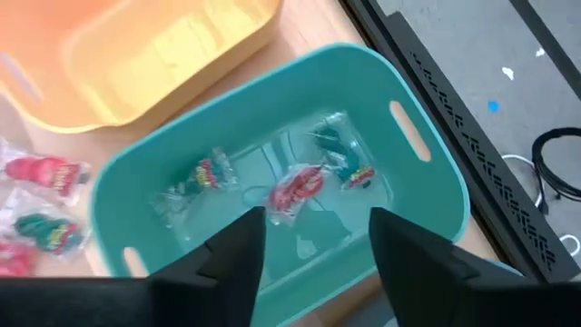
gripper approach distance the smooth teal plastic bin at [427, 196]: 0.085 m.
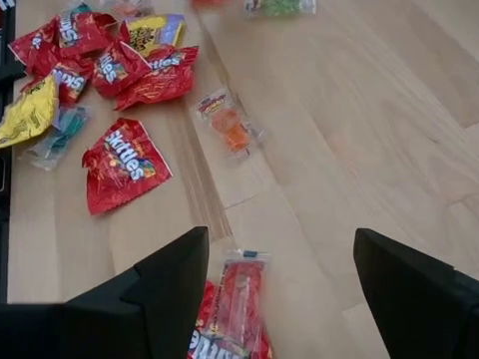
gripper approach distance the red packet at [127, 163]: 0.164 m.
